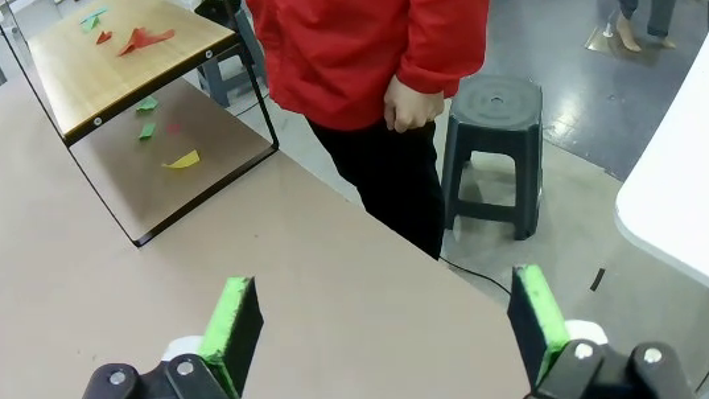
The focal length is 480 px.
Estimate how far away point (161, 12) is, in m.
0.558
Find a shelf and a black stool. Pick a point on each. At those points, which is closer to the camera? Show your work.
Shelf: at (102, 61), depth ~ 48.3 cm
Black stool: at (490, 115), depth ~ 128.0 cm
Compare the depths: 48.3 < 128.0
Answer: shelf
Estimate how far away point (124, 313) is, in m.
0.417
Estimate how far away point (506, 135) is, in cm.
124.9
